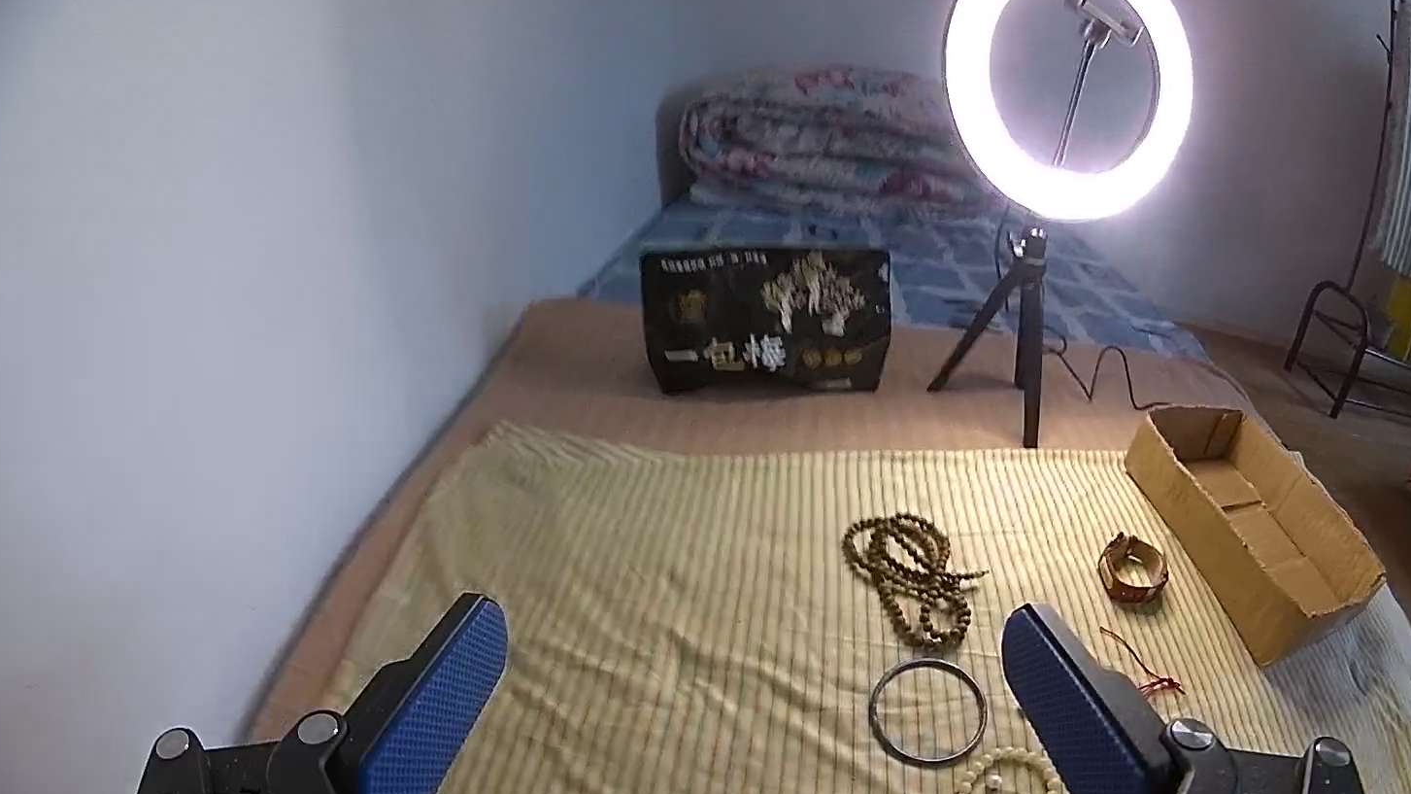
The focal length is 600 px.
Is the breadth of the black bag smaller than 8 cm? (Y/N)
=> N
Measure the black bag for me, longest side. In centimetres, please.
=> about 23.5 cm
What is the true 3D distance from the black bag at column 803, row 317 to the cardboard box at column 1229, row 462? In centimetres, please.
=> about 49.4 cm
